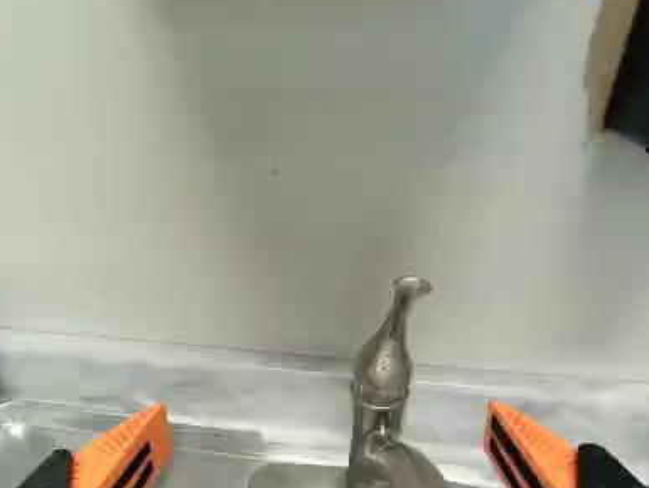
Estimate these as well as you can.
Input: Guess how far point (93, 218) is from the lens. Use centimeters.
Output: 41.1 centimeters.
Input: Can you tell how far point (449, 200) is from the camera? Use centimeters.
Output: Point (449, 200) sits about 35.2 centimeters away.
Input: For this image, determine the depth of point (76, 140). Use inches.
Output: 14.9 inches, roughly.
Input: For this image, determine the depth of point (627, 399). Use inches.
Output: The camera is 15.3 inches from point (627, 399).
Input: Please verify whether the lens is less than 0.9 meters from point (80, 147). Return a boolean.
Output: True
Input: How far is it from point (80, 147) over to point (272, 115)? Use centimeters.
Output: About 18.1 centimeters apart.
